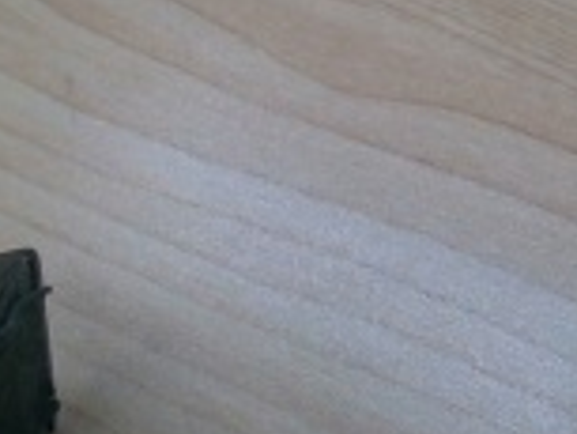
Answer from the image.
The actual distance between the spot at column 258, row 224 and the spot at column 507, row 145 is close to 3.9 centimeters.
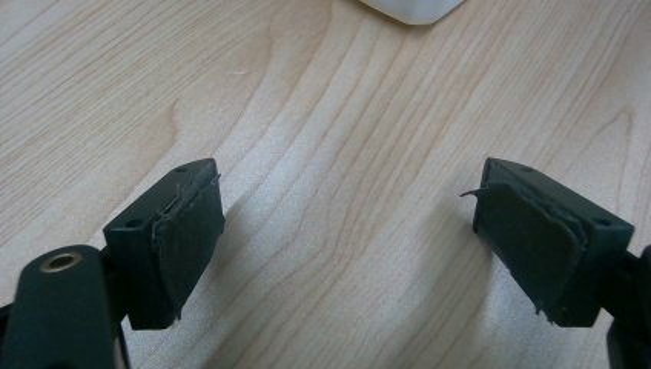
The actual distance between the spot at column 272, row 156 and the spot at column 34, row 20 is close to 12.5 centimeters.
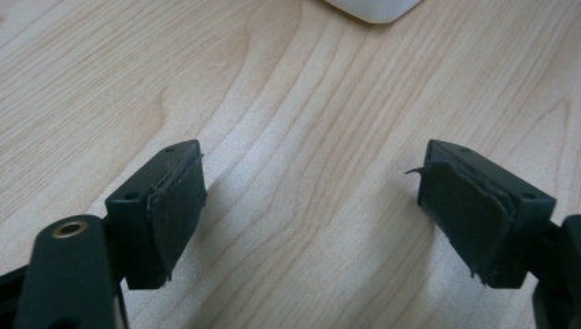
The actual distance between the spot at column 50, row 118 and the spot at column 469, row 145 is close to 16.8 centimeters.
